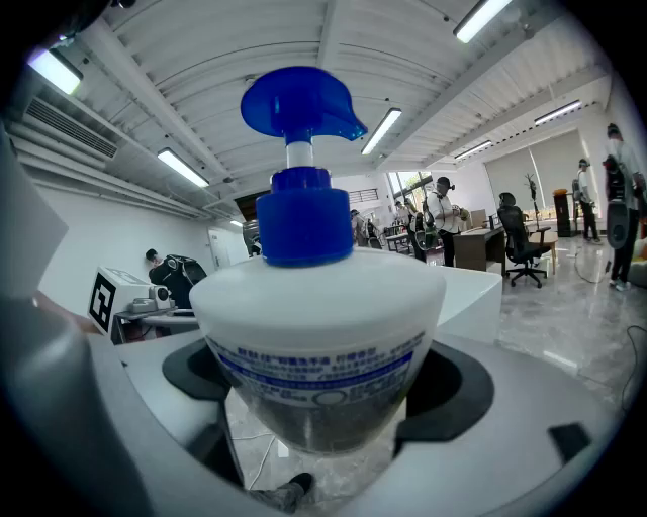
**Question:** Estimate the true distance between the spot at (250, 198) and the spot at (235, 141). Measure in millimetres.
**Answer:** ~2058 mm

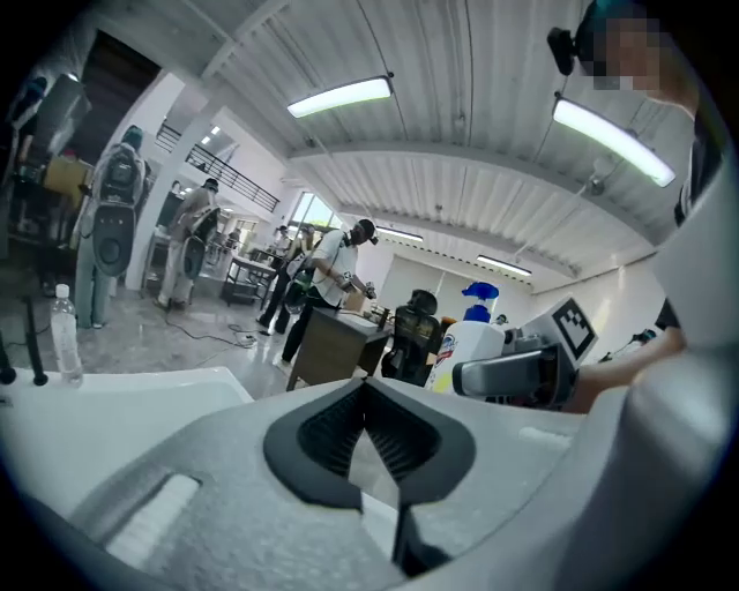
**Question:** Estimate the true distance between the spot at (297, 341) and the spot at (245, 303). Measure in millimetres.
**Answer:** ~1901 mm

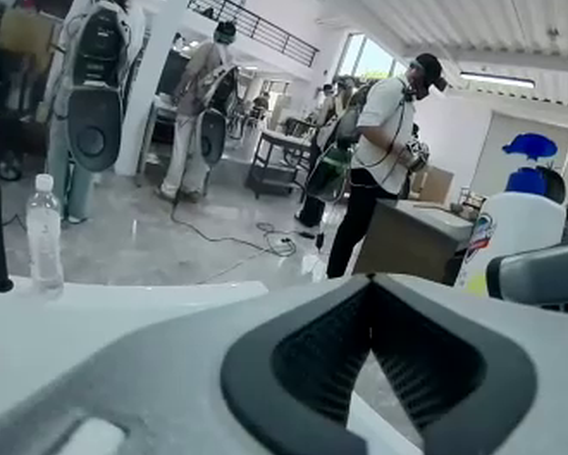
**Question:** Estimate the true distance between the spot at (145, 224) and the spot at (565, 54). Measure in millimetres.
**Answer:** ~4623 mm

